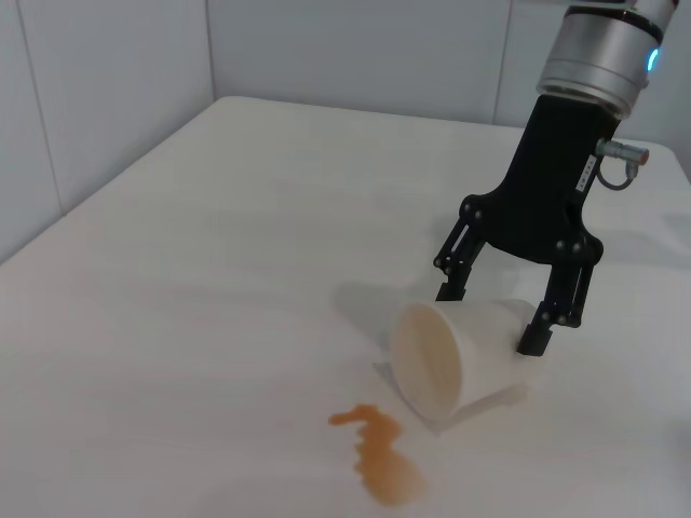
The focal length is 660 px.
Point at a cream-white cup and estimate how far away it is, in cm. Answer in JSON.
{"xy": [455, 356], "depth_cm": 37.2}
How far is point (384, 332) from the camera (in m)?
0.479
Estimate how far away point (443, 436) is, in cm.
39.5
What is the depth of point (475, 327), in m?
0.380
